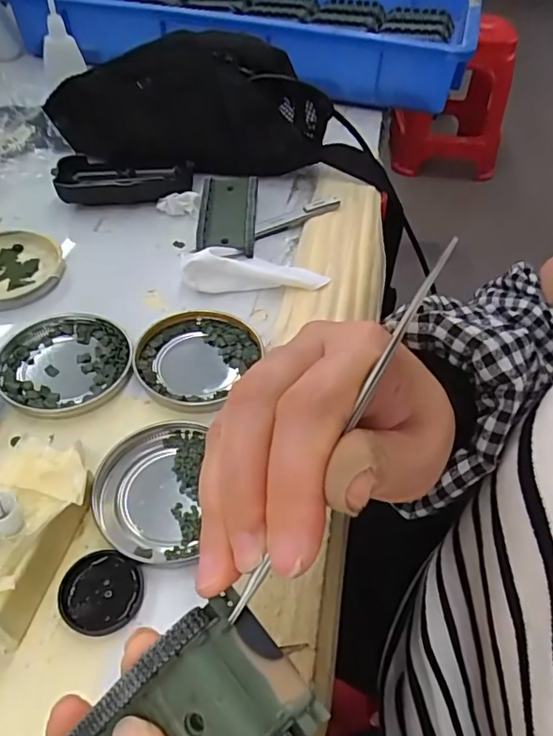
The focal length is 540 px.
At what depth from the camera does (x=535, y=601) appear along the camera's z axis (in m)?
0.19

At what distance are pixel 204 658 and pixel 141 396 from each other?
197 mm

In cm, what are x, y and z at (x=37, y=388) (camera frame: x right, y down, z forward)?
(-14.3, 1.2, 32.1)

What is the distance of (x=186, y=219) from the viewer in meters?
0.45

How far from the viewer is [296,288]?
38.2 cm

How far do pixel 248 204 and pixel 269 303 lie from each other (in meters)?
0.09

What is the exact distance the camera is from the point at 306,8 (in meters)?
0.82

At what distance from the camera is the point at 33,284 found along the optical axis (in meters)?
0.38

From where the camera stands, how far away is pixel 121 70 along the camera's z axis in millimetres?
472

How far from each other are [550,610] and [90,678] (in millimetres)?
180

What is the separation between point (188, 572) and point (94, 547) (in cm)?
4.8

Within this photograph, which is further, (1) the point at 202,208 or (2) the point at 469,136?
(2) the point at 469,136

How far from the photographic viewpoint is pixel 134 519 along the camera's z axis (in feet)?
0.89

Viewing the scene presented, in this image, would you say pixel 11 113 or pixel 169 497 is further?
pixel 11 113

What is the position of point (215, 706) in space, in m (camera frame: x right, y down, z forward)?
(-0.016, 0.087, 0.138)

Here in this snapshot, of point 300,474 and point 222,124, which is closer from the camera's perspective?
point 300,474

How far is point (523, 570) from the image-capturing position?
0.20m

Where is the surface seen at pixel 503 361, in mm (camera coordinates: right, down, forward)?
(94, -3, 223)

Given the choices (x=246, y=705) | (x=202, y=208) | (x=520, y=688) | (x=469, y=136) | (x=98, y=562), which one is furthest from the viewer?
(x=469, y=136)

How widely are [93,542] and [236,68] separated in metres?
0.38

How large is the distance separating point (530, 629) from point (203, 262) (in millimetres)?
282

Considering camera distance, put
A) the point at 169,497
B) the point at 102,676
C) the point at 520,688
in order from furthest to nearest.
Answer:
the point at 169,497
the point at 102,676
the point at 520,688

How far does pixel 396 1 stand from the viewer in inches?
30.81
